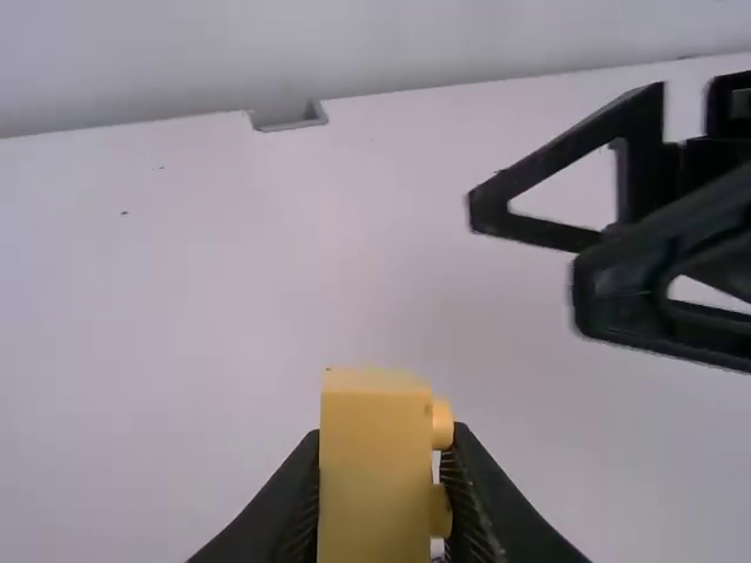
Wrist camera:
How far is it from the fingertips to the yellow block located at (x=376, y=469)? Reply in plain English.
Measured at the fingertips, my distance to the yellow block located at (x=376, y=469) is 2.1 centimeters.

